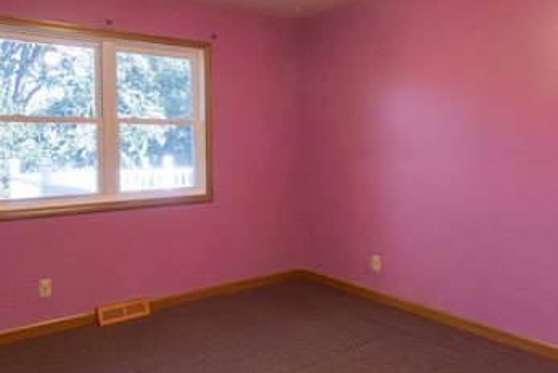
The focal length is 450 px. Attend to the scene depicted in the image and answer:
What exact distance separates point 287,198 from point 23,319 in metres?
2.43

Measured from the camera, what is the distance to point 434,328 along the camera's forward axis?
3.35 meters

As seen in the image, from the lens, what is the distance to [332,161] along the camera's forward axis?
4.15m

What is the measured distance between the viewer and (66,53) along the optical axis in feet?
10.0

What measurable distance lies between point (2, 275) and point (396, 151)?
117 inches

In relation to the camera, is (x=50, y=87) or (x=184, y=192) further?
(x=184, y=192)

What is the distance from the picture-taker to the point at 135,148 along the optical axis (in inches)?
136

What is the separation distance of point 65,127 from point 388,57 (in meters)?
2.52

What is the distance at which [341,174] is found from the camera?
4.08 meters

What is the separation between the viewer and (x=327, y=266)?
429 cm

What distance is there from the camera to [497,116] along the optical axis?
3.07 meters

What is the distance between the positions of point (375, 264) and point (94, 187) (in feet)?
7.65

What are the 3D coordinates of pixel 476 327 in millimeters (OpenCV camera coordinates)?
(1305, 928, 3277)

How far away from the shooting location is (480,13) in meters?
3.08

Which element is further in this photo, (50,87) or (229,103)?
(229,103)

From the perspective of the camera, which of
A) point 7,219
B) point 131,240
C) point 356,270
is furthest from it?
point 356,270

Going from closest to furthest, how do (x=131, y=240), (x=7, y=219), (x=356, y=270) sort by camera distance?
(x=7, y=219) < (x=131, y=240) < (x=356, y=270)

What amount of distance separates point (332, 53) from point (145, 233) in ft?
7.36

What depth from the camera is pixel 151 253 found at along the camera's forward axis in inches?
139

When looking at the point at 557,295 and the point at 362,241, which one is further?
the point at 362,241

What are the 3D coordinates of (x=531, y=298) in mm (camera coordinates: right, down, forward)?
(1532, 672, 3029)

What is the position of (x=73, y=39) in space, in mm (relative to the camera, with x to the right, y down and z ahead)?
(-1475, -1056, 3028)

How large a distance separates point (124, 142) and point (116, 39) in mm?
778
